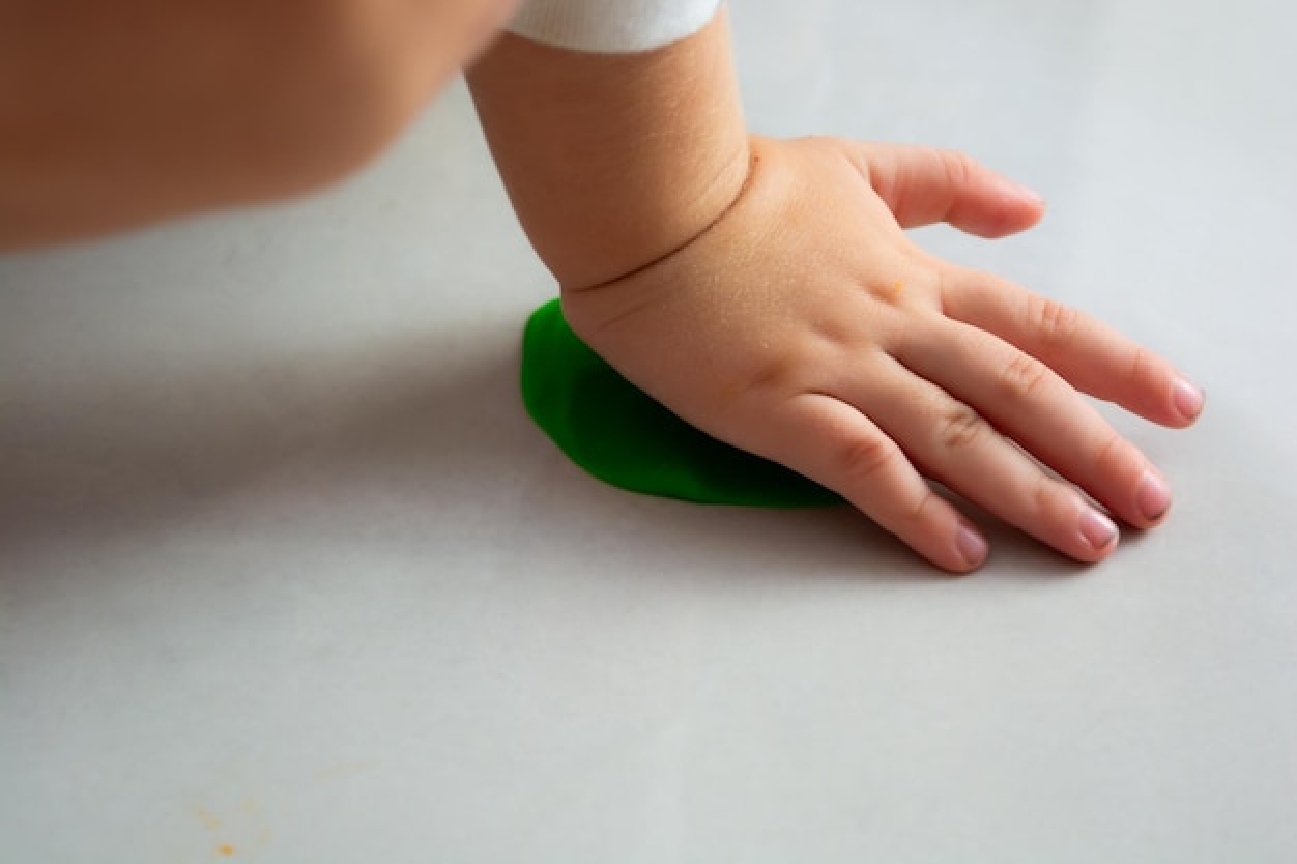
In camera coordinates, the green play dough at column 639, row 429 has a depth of 16.1 inches.
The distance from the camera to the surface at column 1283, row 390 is 16.3 inches.
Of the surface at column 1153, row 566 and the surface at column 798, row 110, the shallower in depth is the surface at column 1153, row 566.
